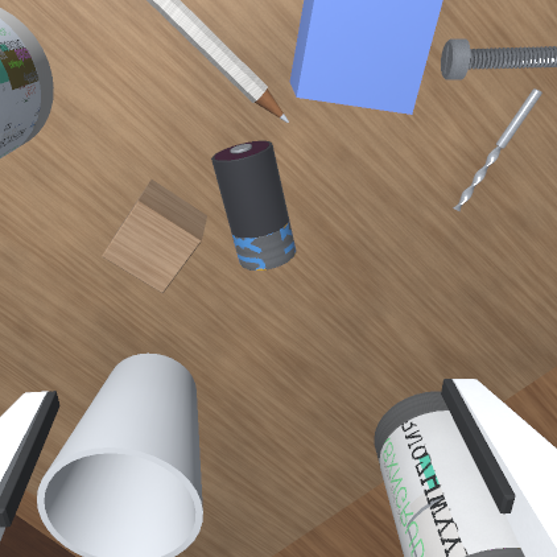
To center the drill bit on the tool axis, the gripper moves eleven centimetres right and two centimetres up.
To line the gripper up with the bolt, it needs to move ten centimetres right.
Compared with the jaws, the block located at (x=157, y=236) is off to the left.
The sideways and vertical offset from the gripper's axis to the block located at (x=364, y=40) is four centimetres right and seven centimetres up.
